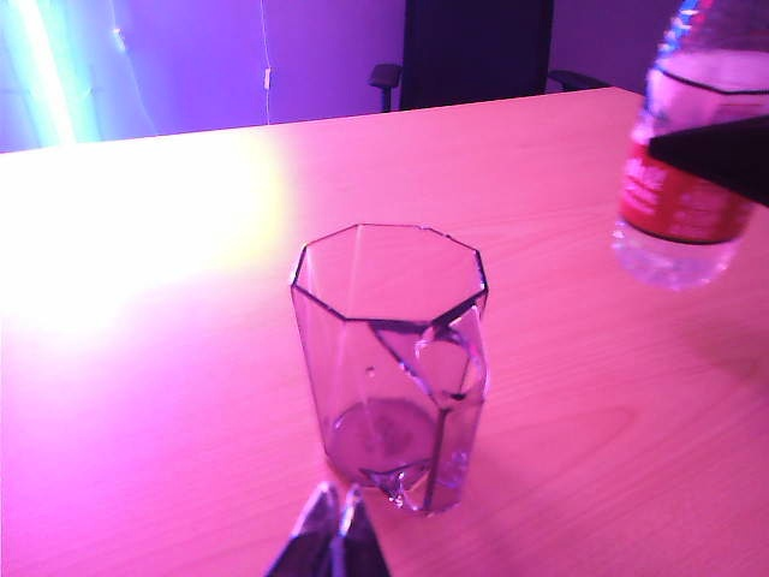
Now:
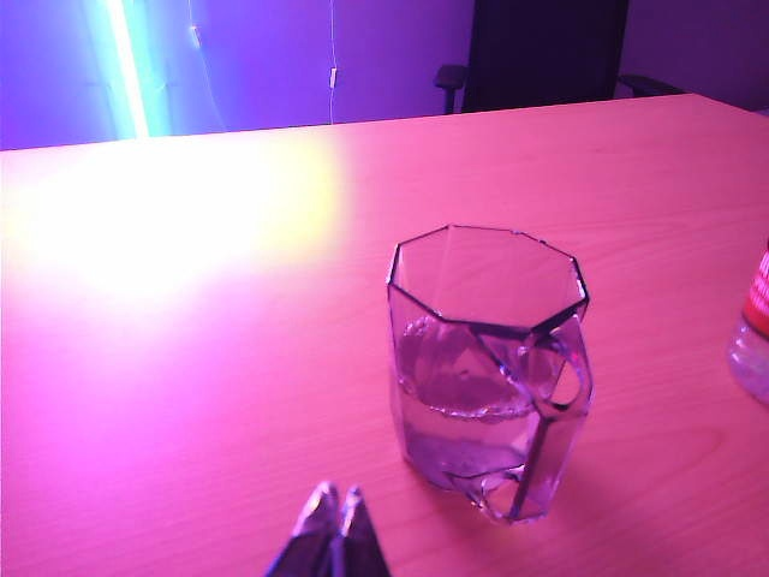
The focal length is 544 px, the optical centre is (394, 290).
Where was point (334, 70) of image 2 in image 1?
[268, 71]
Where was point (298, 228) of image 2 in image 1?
[223, 233]
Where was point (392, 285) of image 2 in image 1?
[295, 287]
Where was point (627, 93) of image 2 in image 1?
[557, 87]
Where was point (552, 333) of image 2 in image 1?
[451, 325]
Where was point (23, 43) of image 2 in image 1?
out of view
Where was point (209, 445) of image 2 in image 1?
[124, 461]
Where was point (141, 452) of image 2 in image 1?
[50, 473]
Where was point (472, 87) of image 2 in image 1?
[408, 85]
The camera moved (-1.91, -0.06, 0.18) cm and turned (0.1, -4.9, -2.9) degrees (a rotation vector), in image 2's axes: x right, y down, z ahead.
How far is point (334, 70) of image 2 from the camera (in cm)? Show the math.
Same point in image 1: (268, 71)
Lens distortion: small
Corrected for the turn = (268, 71) rotated by (-0.1, 4.9, 2.9) degrees = (327, 71)
Parallax in x = 327 − 334 = -7 px, too small to triangulate
Depth by eye ≈ 175.8 cm
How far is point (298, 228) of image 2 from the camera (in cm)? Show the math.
Same point in image 1: (223, 233)
Lens distortion: small
Corrected for the turn = (223, 233) rotated by (-0.1, 4.9, 2.9) degrees = (276, 228)
Parallax in x = 276 − 298 = -22 px
Pixels from centre = 276 − 394 = -118 px
Depth = (focal length × move right − pixels from centre × move ahead) / parallax = (544 × (-1.91) − (-118) × 0.18) / (-22) = (-1039.04 − (-21.24)) / (-22) = -1017.8 / (-22) = 46.3 cm
